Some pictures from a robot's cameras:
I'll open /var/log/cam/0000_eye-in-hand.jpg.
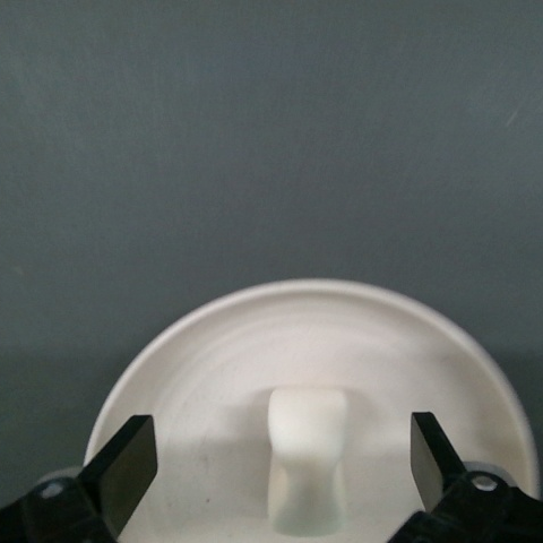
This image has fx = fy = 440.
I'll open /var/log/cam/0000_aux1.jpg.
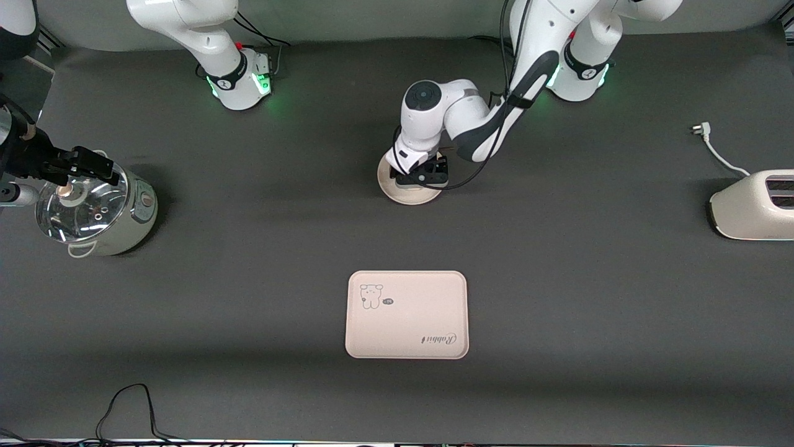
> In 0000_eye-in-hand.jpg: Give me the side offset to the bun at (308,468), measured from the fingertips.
right by 0.3 in
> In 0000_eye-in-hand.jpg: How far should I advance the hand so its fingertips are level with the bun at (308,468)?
about 1.2 in
